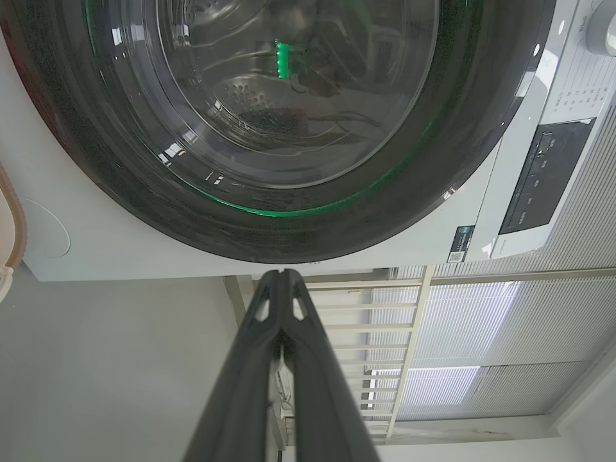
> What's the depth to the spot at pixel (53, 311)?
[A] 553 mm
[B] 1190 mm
A
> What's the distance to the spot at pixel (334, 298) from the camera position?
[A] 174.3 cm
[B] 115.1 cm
A
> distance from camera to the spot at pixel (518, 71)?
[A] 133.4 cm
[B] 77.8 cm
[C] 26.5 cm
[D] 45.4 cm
C
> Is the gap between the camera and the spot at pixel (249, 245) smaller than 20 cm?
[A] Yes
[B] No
B
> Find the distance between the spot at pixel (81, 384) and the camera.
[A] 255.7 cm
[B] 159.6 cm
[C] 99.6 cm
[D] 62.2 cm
D
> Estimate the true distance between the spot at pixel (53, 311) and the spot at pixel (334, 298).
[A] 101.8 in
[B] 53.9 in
B
